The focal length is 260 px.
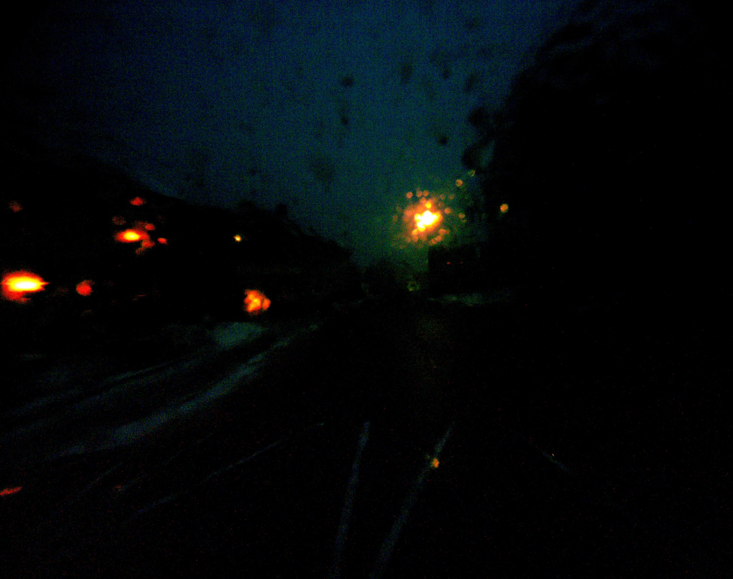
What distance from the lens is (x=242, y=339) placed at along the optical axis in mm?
8708

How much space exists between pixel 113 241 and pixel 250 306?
694 centimetres

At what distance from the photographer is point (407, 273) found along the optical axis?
73.7 m

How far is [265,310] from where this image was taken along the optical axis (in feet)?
57.0

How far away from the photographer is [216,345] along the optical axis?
814cm

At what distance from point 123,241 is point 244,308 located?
6374 mm

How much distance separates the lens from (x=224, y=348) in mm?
7171

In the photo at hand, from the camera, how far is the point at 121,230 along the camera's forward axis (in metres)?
12.8

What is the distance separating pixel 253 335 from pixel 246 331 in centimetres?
48

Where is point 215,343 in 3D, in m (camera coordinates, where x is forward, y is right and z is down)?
(8.39, -4.97, 1.67)

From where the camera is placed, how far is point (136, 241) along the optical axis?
13.4m

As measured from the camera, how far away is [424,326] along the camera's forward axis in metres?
11.2

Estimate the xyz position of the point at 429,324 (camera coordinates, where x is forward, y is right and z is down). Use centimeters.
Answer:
(1149, 273, 146)

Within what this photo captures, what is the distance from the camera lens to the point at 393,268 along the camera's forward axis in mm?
67639

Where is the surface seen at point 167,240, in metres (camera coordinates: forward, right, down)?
(13.15, -10.25, -2.63)

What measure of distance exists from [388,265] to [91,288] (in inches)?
2360
